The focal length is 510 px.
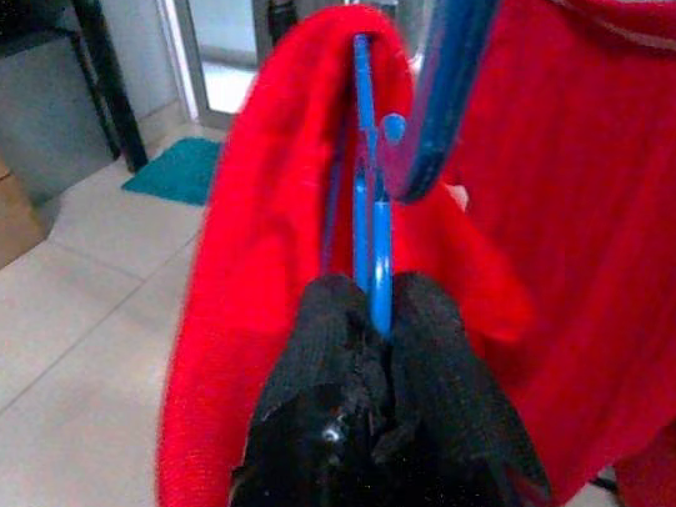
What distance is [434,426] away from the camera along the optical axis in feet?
0.205

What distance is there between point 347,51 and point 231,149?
0.146 ft

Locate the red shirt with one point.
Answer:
(239, 357)

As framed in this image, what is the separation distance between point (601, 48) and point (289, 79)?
32.9cm

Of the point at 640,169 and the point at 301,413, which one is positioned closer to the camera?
the point at 301,413

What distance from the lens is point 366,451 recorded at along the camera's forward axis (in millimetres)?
62

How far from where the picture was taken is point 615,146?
0.388 metres

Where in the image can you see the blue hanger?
[364, 196]

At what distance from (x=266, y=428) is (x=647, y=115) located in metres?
0.392

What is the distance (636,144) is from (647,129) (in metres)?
0.014

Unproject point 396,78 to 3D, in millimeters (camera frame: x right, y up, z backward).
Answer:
(18, 53, -152)

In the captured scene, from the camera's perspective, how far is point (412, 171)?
0.204ft

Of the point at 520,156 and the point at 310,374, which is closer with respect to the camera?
the point at 310,374

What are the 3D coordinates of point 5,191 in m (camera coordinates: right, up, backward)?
(-0.840, 0.156, -1.246)

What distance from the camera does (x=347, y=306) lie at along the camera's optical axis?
0.080 m

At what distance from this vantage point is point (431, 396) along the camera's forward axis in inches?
2.57

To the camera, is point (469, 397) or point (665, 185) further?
point (665, 185)

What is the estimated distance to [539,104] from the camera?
447 millimetres

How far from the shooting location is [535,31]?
0.435 m
